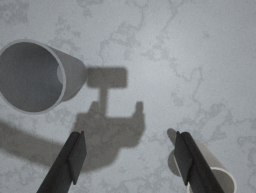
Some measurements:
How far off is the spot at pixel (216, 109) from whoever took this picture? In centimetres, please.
28 centimetres.
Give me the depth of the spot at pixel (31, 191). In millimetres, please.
333 millimetres.
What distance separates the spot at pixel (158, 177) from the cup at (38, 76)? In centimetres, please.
28 centimetres.
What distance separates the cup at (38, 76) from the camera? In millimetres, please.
233 millimetres.
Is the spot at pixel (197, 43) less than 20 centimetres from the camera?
Nope.
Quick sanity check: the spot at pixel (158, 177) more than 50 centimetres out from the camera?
Nope.
